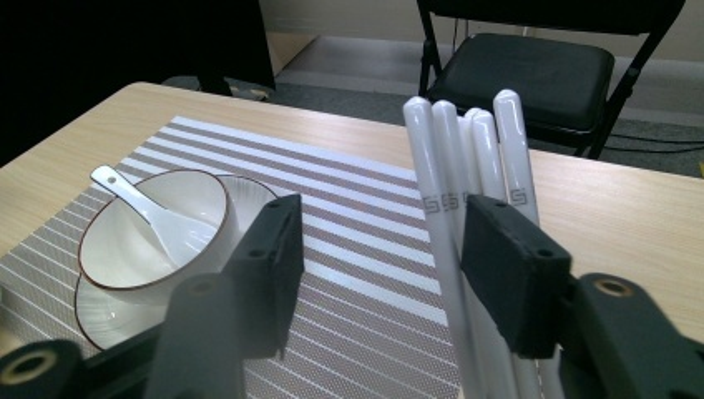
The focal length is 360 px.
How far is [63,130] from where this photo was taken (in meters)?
0.535

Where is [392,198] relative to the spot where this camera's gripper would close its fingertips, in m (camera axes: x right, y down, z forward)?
(0.032, -0.006, 0.246)

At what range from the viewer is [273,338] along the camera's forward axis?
0.074m

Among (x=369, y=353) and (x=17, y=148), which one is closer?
(x=369, y=353)

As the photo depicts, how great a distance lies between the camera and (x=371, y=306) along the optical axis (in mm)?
285

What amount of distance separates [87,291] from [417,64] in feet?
5.860

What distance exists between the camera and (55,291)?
0.333 meters

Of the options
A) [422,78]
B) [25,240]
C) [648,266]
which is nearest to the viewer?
[648,266]

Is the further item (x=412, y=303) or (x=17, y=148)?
(x=17, y=148)

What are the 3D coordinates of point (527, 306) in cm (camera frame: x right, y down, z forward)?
(3.4, 2.1, 7.0)

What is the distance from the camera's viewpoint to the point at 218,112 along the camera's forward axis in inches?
20.15

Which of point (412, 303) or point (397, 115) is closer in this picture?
point (412, 303)

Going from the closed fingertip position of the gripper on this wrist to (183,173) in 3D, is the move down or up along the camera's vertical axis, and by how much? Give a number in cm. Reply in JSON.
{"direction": "up", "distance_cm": 2.8}

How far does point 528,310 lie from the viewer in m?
0.070

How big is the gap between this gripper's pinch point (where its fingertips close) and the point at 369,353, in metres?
0.182

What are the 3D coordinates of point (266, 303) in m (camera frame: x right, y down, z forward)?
(-0.017, 0.021, 0.072)

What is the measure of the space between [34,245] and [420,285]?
402 mm

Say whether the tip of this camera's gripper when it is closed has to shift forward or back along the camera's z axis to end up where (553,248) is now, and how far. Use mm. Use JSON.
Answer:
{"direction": "back", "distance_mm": 42}

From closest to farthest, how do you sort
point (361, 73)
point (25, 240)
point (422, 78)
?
1. point (25, 240)
2. point (422, 78)
3. point (361, 73)

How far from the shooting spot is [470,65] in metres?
0.939

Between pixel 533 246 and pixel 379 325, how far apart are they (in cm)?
22.1

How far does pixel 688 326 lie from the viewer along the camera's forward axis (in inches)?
9.70

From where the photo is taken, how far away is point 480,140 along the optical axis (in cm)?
11.7

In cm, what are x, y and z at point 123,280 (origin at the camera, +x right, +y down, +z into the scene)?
(-18.0, 6.5, 28.4)

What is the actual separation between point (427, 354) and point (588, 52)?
99.0 cm

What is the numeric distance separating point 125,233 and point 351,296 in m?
0.200

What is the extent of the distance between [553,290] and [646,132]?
1627 mm
